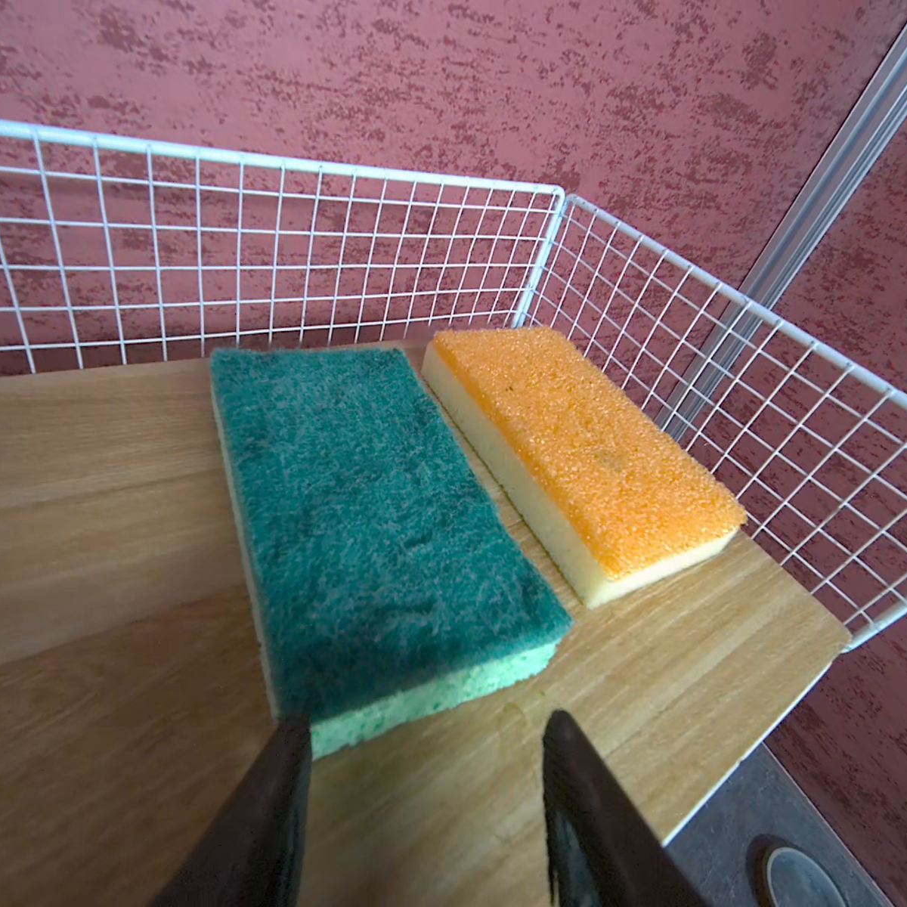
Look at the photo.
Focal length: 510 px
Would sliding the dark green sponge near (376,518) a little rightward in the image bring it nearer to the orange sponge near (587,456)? yes
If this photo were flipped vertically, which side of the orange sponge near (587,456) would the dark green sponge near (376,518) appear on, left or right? left
